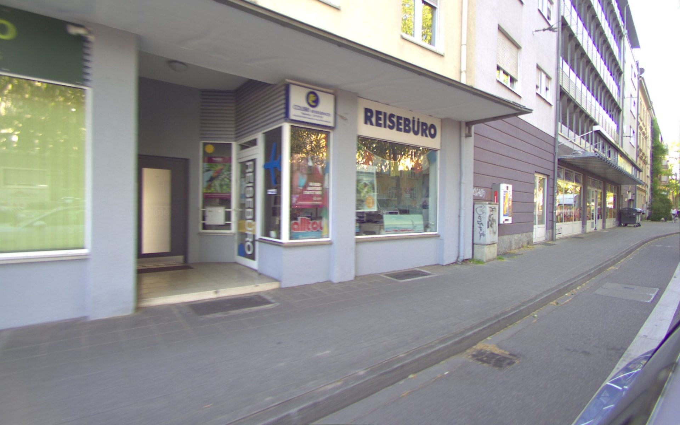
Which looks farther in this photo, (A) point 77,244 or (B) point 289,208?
(B) point 289,208

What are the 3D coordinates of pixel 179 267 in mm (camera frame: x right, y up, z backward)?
(-2883, -1042, -6471)

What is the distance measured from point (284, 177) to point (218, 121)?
2.64 meters

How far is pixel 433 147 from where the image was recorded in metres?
7.84

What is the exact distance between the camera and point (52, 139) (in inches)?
167

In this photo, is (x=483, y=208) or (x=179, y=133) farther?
(x=483, y=208)

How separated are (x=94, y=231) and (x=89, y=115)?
1.26 meters

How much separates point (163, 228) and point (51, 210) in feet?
8.86

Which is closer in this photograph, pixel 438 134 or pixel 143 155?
pixel 143 155

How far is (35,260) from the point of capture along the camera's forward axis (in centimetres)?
373

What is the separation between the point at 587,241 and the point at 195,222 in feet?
46.0

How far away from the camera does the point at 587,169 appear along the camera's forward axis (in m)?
17.6

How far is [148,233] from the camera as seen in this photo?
22.2 ft

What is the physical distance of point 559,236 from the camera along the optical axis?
47.2ft

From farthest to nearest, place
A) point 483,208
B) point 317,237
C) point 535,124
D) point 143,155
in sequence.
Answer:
point 535,124
point 483,208
point 143,155
point 317,237

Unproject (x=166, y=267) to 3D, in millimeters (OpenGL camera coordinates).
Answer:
(-3130, -1050, -6535)

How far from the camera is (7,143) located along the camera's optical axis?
4.03 metres

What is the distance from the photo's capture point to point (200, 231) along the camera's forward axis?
23.4ft

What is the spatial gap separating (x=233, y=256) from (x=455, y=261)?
485 centimetres

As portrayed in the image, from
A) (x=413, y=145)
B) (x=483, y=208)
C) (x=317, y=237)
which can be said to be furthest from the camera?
(x=483, y=208)

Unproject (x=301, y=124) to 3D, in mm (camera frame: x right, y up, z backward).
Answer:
(-536, 1289, -5634)

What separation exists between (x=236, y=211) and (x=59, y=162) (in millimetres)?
3275

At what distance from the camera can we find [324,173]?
603 centimetres
